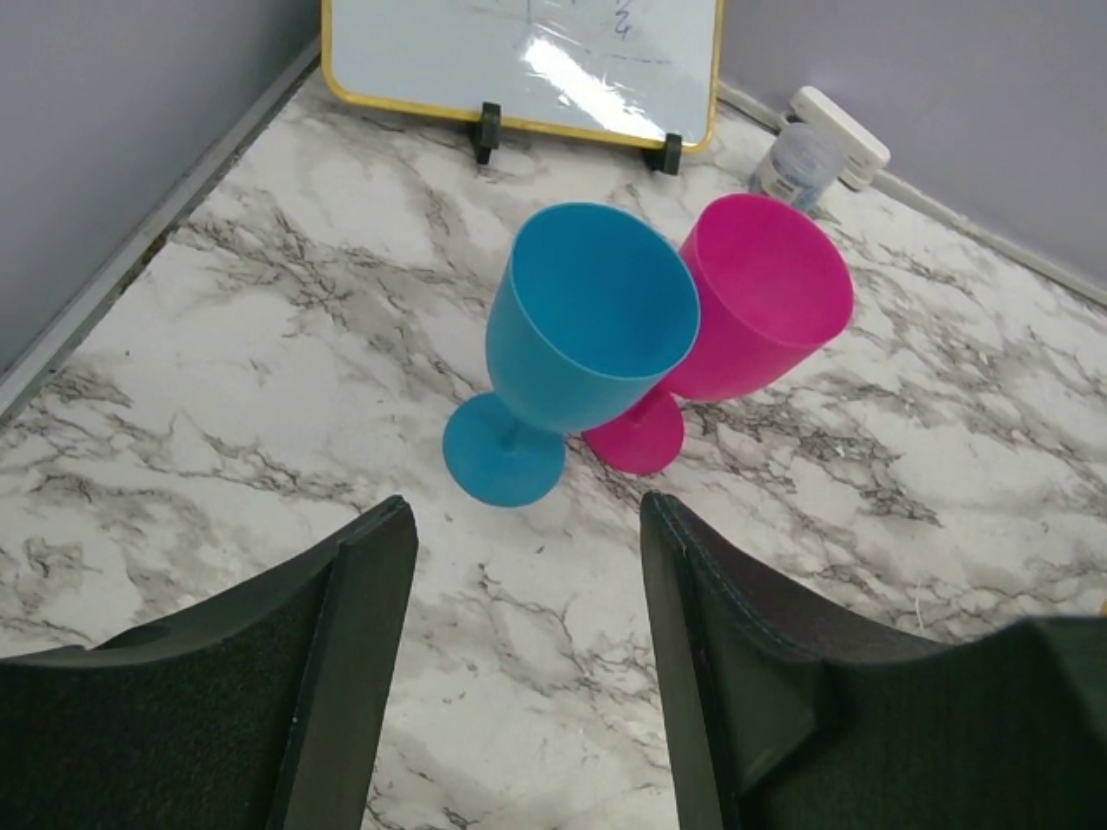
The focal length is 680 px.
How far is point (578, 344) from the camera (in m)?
0.338
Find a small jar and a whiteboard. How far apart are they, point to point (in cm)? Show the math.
Small jar: pixel (801, 165), depth ≈ 53.8 cm
Whiteboard: pixel (606, 70), depth ≈ 50.5 cm
Gap in the image plane ≈ 16.9 cm
Depth gap = 53.8 - 50.5 = 3.3 cm
Straight-line distance = sqrt(gap in the image plane^2 + depth gap^2) = sqrt(16.9^2 + 3.3^2) = 17.2 cm
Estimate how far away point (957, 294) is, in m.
0.608
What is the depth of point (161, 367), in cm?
36.6
